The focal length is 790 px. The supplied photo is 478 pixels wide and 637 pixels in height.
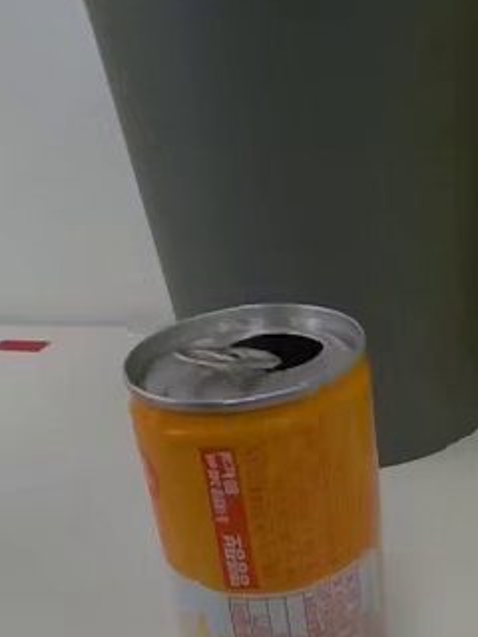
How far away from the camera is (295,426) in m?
0.144

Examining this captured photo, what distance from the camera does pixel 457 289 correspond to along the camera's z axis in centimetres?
33.3

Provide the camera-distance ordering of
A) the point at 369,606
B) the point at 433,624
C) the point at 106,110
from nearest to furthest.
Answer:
the point at 369,606 → the point at 433,624 → the point at 106,110

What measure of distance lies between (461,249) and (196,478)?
212mm

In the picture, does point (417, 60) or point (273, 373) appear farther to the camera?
point (417, 60)

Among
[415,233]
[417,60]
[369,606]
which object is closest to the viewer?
[369,606]

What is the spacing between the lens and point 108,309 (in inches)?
23.59

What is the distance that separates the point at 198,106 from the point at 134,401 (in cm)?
17.5

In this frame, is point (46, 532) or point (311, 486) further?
point (46, 532)

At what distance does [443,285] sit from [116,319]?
32.3 centimetres

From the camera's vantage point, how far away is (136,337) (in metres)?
0.568

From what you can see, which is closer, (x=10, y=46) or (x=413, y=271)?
(x=413, y=271)

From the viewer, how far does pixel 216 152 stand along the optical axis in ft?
1.009

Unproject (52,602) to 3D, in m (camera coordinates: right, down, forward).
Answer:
(-0.073, 0.111, 0.299)

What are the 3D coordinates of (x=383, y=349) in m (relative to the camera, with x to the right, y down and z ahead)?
(0.061, 0.014, 0.331)

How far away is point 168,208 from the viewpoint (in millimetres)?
342

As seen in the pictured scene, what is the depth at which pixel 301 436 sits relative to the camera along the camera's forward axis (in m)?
0.145

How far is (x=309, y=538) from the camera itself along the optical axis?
15.3cm

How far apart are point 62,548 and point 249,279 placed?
0.140 m

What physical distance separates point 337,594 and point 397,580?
0.440ft

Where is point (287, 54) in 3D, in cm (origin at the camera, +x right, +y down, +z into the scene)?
(1.7, -9.1, 28.2)

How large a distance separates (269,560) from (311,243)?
0.178 meters

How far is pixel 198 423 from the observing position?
14.4cm
